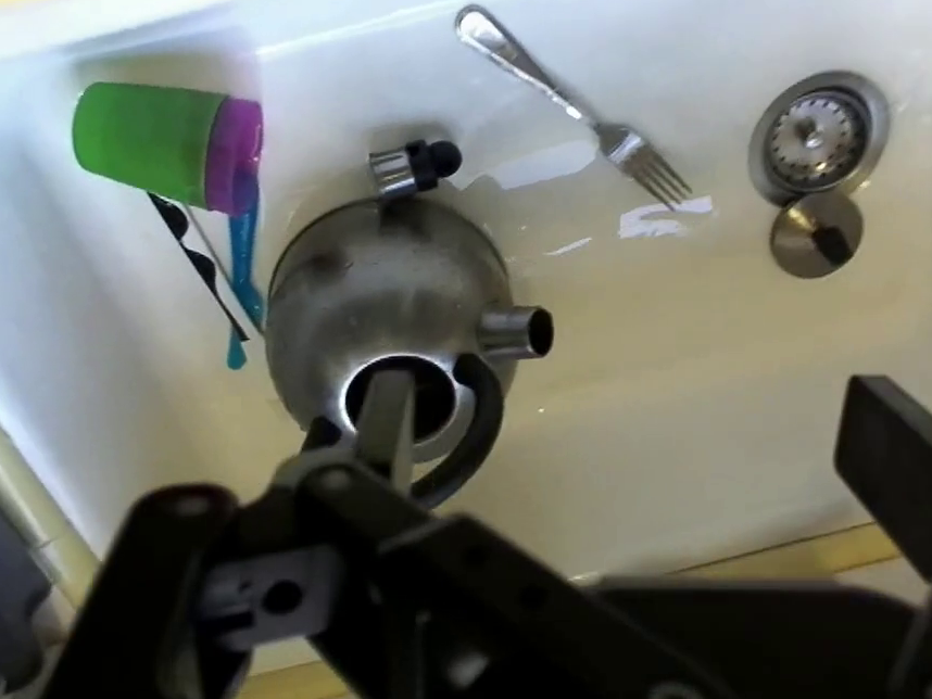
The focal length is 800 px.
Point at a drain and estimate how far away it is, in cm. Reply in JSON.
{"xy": [821, 126], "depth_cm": 61.0}
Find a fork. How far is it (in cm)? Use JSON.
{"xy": [624, 145], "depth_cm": 58.0}
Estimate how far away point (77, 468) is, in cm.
51.9
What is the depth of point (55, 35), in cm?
36.2
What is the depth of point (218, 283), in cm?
61.0
